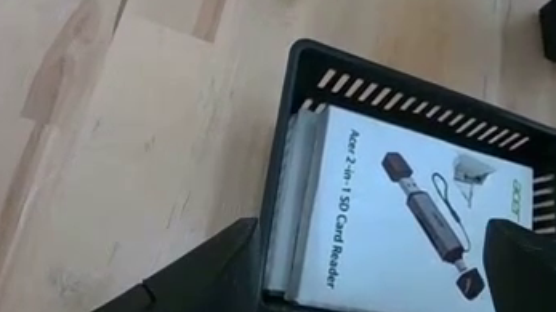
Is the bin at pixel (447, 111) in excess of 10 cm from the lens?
yep
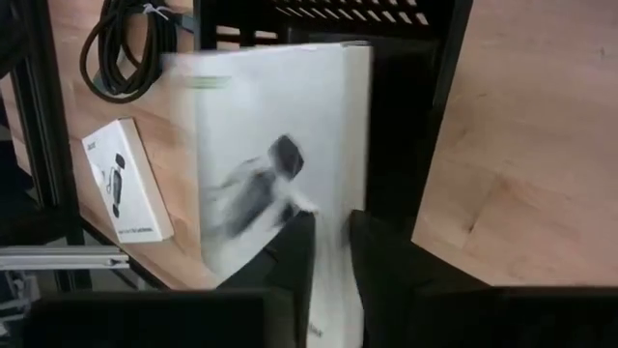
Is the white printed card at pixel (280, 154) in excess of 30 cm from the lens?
nope
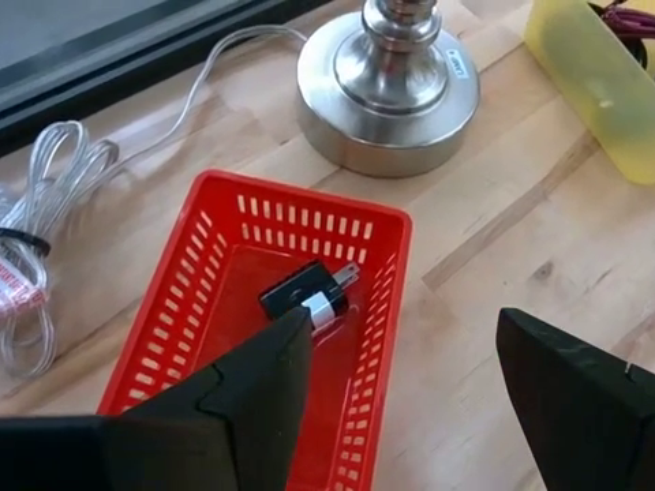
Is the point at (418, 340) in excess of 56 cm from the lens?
nope
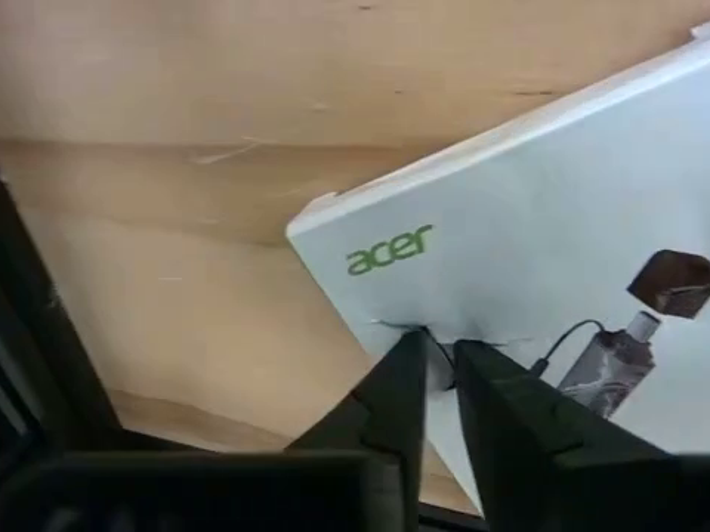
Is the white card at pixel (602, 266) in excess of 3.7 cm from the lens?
yep
